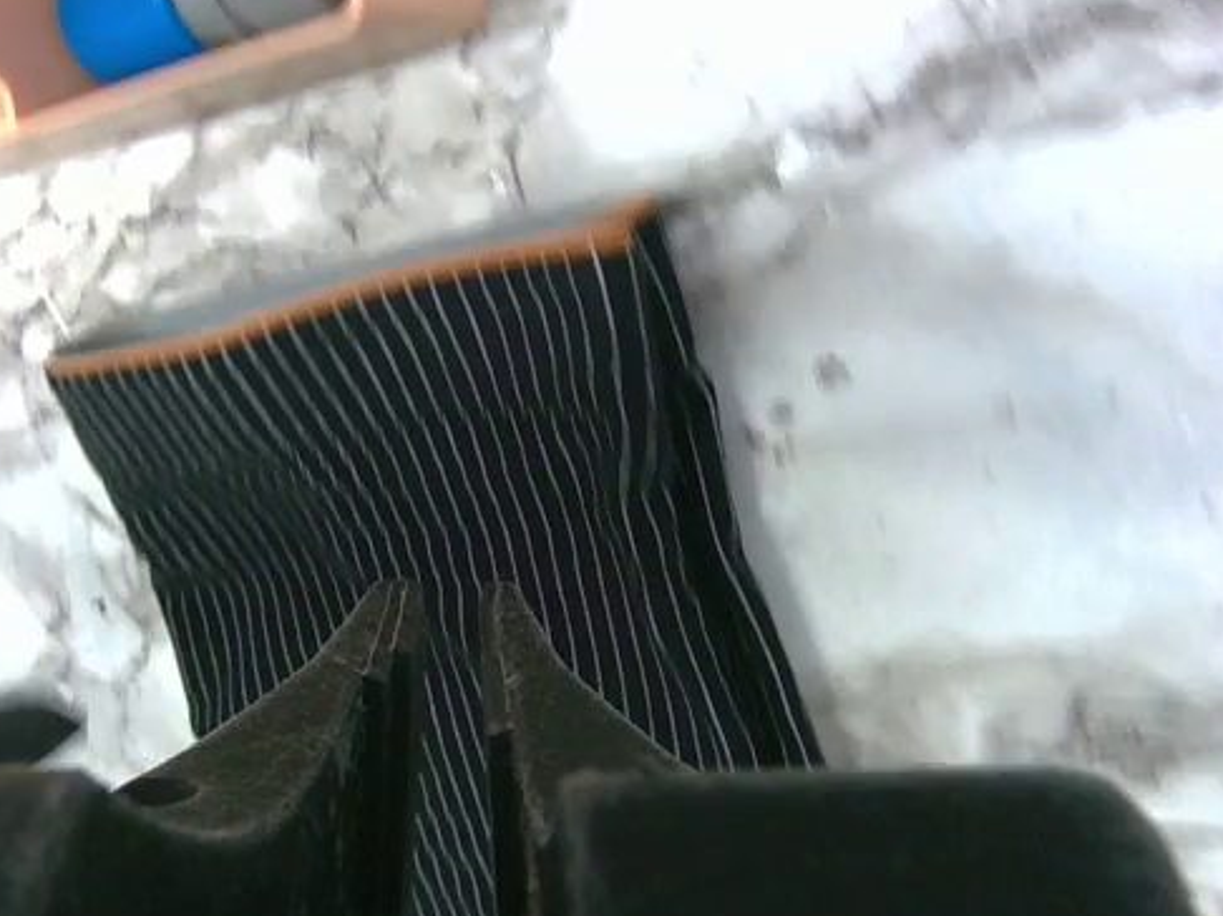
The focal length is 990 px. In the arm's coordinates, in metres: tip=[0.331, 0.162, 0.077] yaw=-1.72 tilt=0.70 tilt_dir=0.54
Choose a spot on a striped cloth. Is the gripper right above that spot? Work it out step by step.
Striped cloth: at (451, 421)
Going straight down, the gripper lands at: (604, 481)
Error right in the image: about -0.033 m
Error up in the image: about 0.010 m
Image right, in the arm's axes = (cos(yaw), sin(yaw)) = (cos(-1.72), sin(-1.72)) = (-0.149, -0.989)
Image up, in the arm's axes = (-sin(yaw), cos(yaw)) = (0.989, -0.149)
Move = error right * image right + error up * image up = -0.033 * (-0.149, -0.989) + 0.010 * (0.989, -0.149) = (0.015, 0.031) m
New position = tip + move = (0.331, 0.162) + (0.015, 0.031) = (0.346, 0.193) m
Distance to move = sqrt(0.015^2 + 0.031^2) = 0.034 m
Lined up (within 0.02 m)? 0.034 >= 0.02, so no
